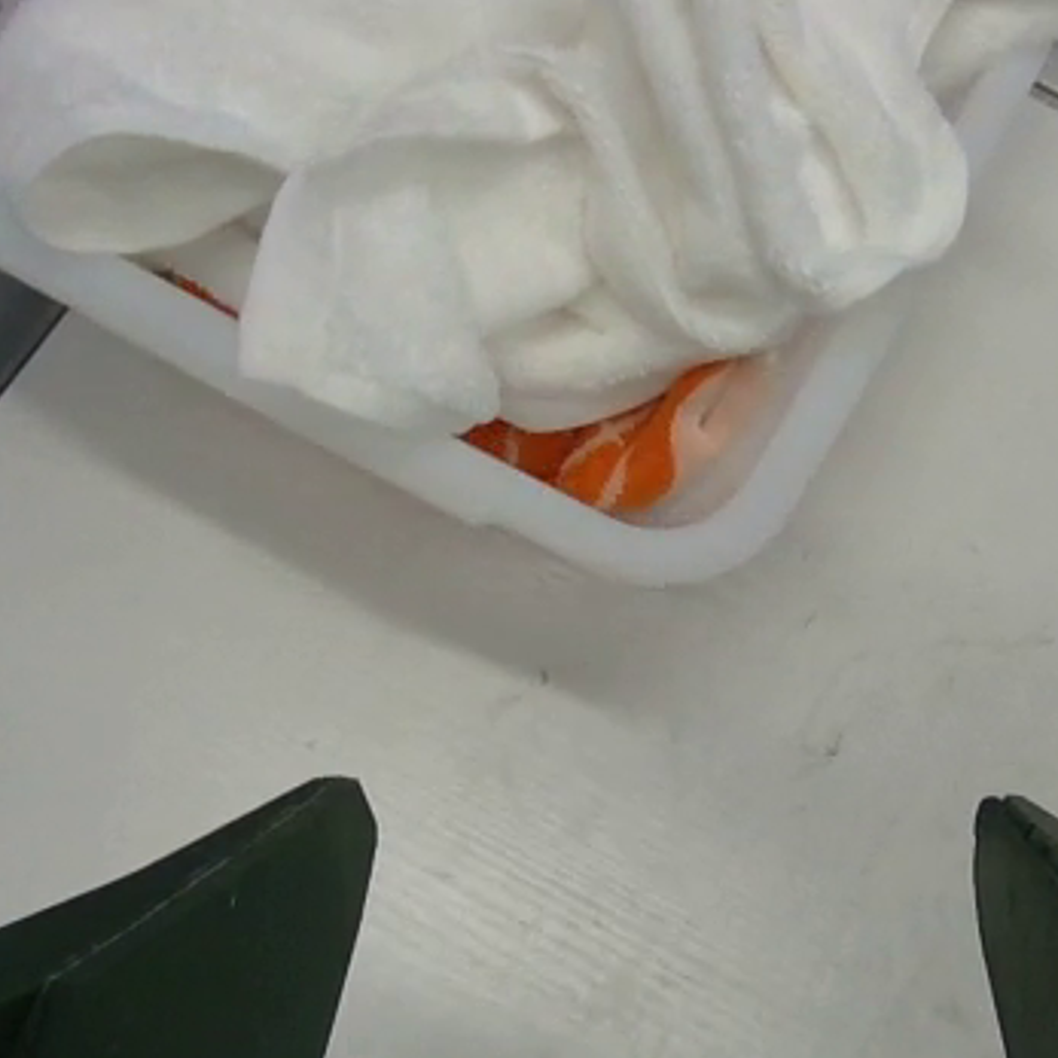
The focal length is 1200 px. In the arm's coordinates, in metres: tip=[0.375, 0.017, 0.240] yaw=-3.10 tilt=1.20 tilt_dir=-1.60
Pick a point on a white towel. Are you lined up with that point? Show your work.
White towel: pixel (553, 169)
Where the gripper would land, going straight down: (564, 960)
Error right in the picture: about -0.019 m
Error up in the picture: about 0.188 m
Picture right, in the arm's axes = (cos(yaw), sin(yaw)) = (cos(-3.10), sin(-3.10)) = (-0.999, -0.042)
Picture up, in the arm's axes = (-sin(yaw), cos(yaw)) = (0.042, -0.999)
Move = error right * picture right + error up * picture up = -0.019 * (-0.999, -0.042) + 0.188 * (0.042, -0.999) = (0.027, -0.187) m
Target = tip + move = (0.375, 0.017) + (0.027, -0.187) = (0.402, -0.170) m
Length of the move = sqrt(0.027^2 + (-0.187)^2) = 0.189 m
Lined up (within 0.02 m)? 0.189 >= 0.02, so no
